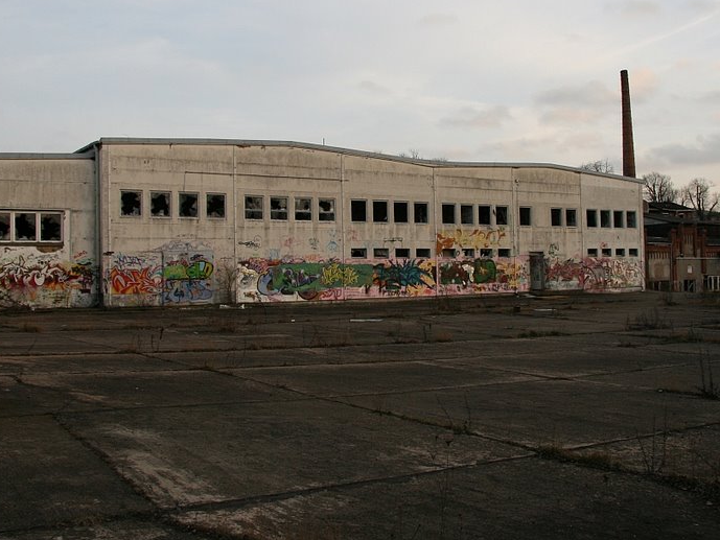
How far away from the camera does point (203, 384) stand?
406 inches

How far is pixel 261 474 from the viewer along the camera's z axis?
5.82 m

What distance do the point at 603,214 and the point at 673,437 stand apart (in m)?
42.1

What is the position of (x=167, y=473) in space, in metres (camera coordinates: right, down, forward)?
(-1.42, 1.50, 5.80)

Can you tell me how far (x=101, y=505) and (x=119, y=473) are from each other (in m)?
0.74

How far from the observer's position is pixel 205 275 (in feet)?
111

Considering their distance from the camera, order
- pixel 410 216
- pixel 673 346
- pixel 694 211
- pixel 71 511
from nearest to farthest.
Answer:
pixel 71 511 < pixel 673 346 < pixel 410 216 < pixel 694 211

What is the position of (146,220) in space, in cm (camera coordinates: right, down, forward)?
(-894, -207, 3263)

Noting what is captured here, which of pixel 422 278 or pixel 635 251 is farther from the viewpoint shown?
pixel 635 251

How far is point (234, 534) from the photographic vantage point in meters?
4.51

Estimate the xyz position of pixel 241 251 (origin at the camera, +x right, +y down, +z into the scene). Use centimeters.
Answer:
(-525, -85, 3454)

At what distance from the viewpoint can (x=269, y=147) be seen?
3530 centimetres

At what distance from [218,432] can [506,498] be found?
3.02m

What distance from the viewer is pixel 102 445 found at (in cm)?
662

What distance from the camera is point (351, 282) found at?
37.2 m

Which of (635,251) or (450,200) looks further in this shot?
(635,251)

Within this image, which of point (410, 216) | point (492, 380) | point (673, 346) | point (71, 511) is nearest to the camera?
point (71, 511)

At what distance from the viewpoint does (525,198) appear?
43346 mm

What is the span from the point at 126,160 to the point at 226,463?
2817 cm

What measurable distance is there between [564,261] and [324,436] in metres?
39.4

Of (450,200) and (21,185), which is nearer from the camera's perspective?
(21,185)

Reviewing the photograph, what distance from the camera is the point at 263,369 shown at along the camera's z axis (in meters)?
12.1

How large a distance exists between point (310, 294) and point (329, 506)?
31.0 meters
